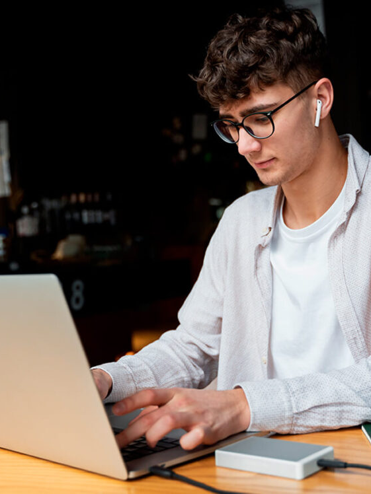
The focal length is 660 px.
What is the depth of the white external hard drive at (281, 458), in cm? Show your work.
Edge pixels: (214, 452), (321, 468)
True size ≈ 13.4 cm
Size in the image = √((321 - 214)² + (468 - 452)²) = 108 px
Distance = focal length × true size / size in the image = 660 × 13.4 / 108 = 81.9 cm
